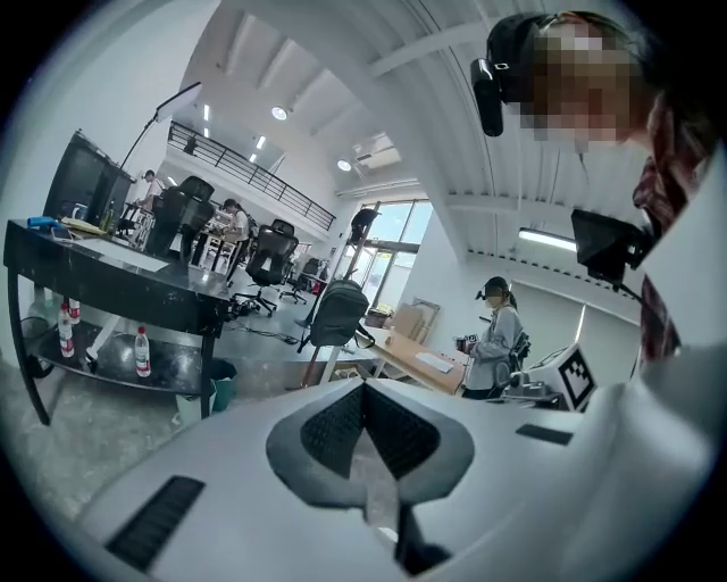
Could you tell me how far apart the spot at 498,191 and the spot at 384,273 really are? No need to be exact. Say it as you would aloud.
Four hundred five centimetres
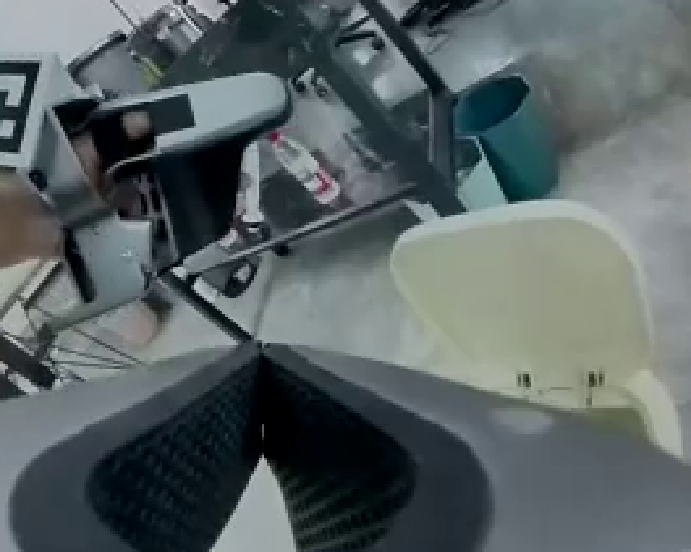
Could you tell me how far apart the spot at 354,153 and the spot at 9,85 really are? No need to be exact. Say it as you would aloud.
One hundred two centimetres
